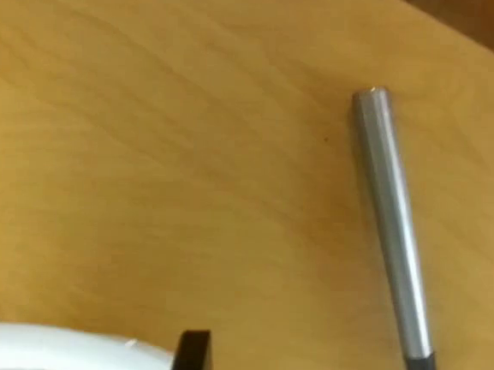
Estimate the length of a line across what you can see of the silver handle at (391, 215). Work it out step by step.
True span: about 16.3 cm
Edges: (367, 89), (420, 358)
Apparent span = sqrt((420 - 367)^2 + (358 - 89)^2) = 274 px
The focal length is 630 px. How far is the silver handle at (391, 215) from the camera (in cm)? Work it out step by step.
Depth = focal length * true span / apparent span = 630 * 16.3 / 274 = 37.5 cm
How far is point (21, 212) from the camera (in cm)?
38.8
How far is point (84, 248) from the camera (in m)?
0.392
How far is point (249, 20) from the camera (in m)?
0.357
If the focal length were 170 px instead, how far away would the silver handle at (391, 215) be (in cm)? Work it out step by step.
Depth = focal length * true span / apparent span = 170 * 16.3 / 274 = 10.1 cm
